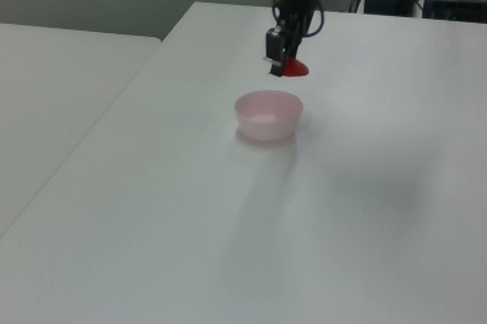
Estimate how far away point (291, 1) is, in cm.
127.2
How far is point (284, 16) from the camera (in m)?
1.29
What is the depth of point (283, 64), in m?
1.36
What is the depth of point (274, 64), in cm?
136.5
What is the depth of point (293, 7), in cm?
127.6
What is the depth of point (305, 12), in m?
1.28
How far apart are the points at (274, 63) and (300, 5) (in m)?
0.12
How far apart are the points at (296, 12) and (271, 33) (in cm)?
5.0
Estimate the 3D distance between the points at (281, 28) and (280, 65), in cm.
8.2
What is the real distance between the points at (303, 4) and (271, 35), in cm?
6.7
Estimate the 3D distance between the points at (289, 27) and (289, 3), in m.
0.04
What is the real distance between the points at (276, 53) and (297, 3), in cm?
9.4
